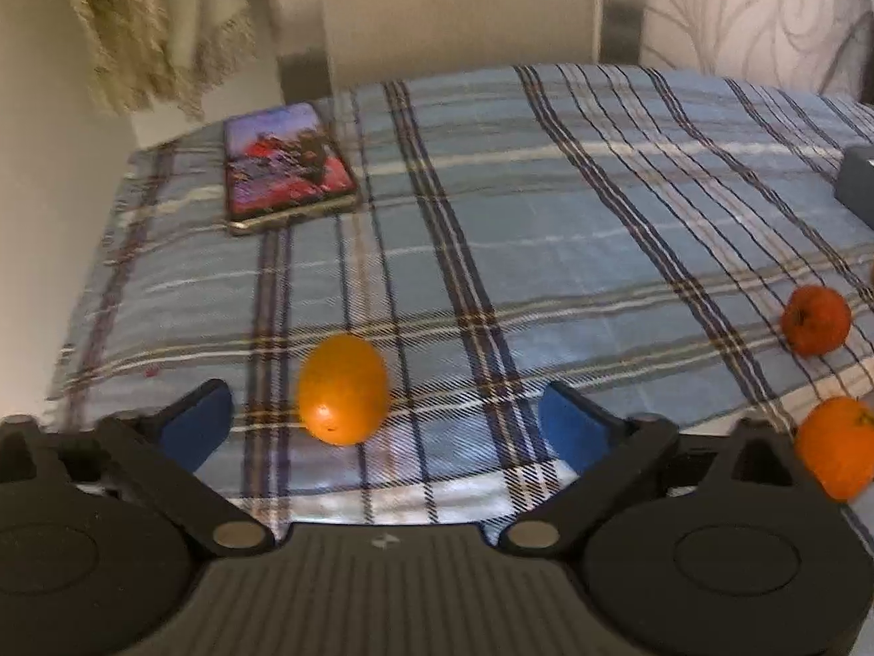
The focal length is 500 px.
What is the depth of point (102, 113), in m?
0.361
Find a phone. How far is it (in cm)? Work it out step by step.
Position in the image: (287, 171)
Opposite edges: (225, 179), (340, 152)
Apparent size = √((340 − 225)² + (179 − 152)²) = 118 px
Real size ≈ 7.6 cm
Depth = focal length × real size / apparent size = 500 × 7.6 / 118 = 32.2 cm
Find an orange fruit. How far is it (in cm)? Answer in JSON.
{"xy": [342, 392], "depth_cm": 15.2}
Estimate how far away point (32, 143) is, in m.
0.279
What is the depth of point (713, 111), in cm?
35.6
